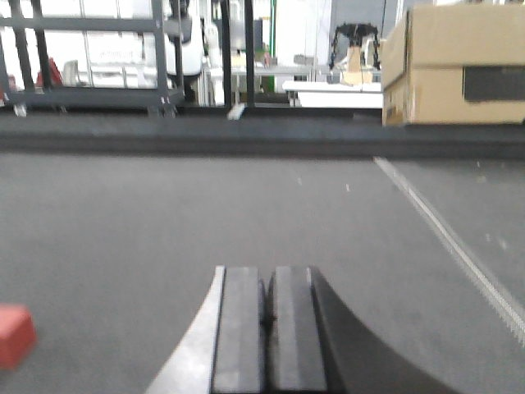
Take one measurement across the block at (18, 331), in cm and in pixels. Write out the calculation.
Physical span ≈ 5.0 cm
Opposite edges: (18, 305), (18, 365)
Span in the image = 365 - 305 = 60 px
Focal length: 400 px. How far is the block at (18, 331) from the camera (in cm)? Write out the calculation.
Distance from the camera = focal length × physical span / span in the image = 400 × 5.0 / 60 = 33.3 cm
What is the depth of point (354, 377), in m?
0.072
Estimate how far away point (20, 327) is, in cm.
34.8
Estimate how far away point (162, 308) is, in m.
0.414
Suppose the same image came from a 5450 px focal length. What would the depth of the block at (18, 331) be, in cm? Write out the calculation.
Distance from the camera = focal length × physical span / span in the image = 5450 × 5.0 / 60 = 454.2 cm
